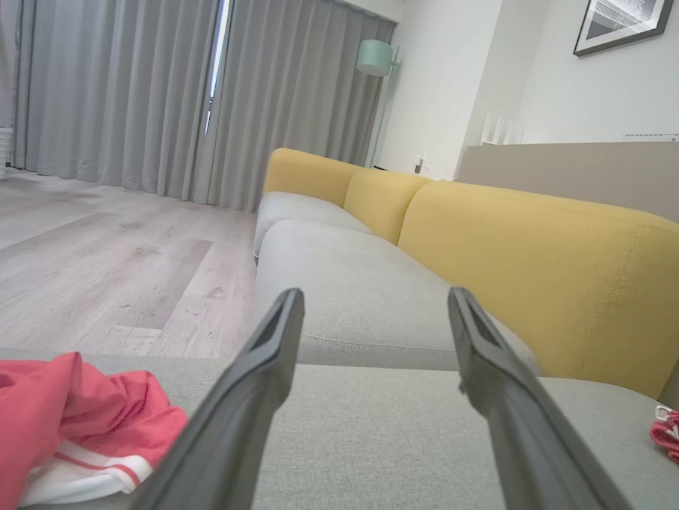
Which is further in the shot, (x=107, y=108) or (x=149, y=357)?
(x=107, y=108)

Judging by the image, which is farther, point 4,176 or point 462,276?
point 4,176

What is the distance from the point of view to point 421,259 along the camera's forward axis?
1443 millimetres

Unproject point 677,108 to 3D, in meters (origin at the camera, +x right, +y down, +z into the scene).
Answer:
(1.123, -0.492, 1.100)

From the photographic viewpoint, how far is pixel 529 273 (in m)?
0.858

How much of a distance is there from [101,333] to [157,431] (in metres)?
1.000

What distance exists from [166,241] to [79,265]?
23.19 inches

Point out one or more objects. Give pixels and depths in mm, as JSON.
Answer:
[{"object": "yellow backrest", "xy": [552, 284], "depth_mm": 784}, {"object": "crumpled garment", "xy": [7, 419], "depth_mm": 197}]

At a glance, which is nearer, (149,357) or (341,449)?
(341,449)

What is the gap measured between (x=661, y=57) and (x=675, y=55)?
2.00 inches

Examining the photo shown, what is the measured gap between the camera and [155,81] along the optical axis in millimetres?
3198

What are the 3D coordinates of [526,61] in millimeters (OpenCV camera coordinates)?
(973, -1012, 1844)

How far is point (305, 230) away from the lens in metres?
1.355

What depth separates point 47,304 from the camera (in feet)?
3.817

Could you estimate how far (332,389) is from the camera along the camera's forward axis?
38.4 centimetres

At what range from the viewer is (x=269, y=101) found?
3.407 metres

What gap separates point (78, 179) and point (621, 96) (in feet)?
12.465

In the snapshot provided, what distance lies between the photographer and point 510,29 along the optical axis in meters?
1.792
